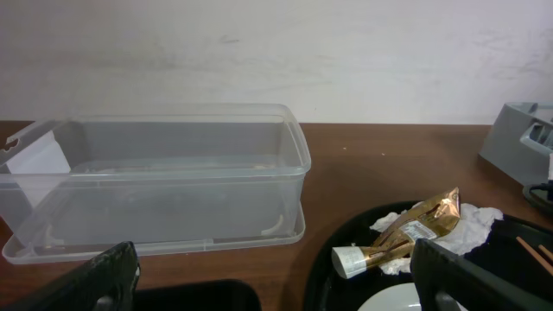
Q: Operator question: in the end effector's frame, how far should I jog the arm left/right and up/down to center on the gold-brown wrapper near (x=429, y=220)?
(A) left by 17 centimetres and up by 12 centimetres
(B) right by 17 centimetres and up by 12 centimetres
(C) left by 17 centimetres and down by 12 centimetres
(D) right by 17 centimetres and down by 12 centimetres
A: D
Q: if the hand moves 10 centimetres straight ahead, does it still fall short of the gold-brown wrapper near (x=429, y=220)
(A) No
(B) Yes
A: B
